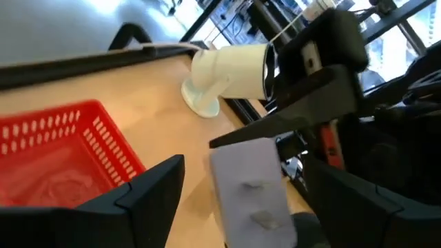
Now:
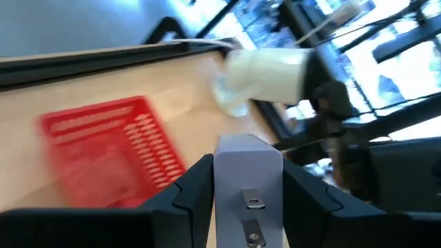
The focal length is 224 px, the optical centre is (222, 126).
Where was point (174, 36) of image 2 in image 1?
[139, 42]
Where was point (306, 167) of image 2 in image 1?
[286, 162]
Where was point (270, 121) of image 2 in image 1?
[246, 120]
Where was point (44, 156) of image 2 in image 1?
out of view
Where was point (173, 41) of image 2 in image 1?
[136, 46]
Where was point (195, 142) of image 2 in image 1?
[163, 144]
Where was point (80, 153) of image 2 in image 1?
[30, 162]
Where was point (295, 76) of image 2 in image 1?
[260, 71]
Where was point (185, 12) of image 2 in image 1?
[164, 22]
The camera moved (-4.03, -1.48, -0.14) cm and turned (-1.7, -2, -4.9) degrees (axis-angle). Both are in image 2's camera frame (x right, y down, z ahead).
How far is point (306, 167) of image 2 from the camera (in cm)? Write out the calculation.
Match in image 1: (286, 162)
Lens distortion: small
Without the rotation = (286, 162) rotated by (1.7, 2, 4.9) degrees = (291, 161)
Shift in x = 291 - 306 = -15 px
Pixels from centre = 291 - 222 = 69 px
Depth = (focal length * move right - pixels from centre * move ahead) / shift = (224 * (-4.03) - 69 * (-0.14)) / (-15) = (-902.72 - (-9.66)) / (-15) = -893.06 / (-15) = 59.5 cm
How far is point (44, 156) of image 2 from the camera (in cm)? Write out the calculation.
Match in image 1: out of view, so can't triangulate
Depth ≈ 21.4 cm
